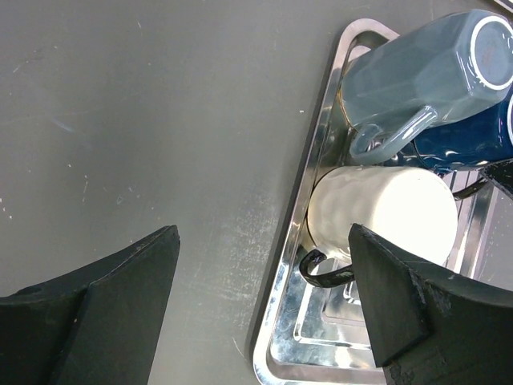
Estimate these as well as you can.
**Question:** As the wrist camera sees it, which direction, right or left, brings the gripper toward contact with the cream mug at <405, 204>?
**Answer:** right

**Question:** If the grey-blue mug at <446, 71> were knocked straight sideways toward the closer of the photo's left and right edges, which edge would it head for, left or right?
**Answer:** right

